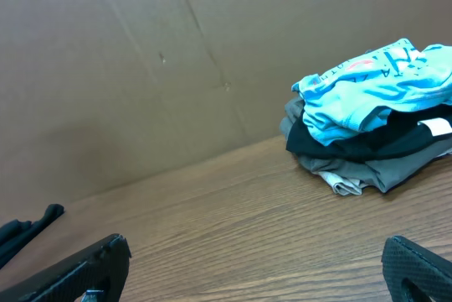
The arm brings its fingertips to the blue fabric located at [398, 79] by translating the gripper eighteen centimetres right, one centimetre up and twenty-nine centimetres forward.
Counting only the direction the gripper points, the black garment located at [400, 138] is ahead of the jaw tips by twenty-five centimetres.
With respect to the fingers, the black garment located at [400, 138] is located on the right.
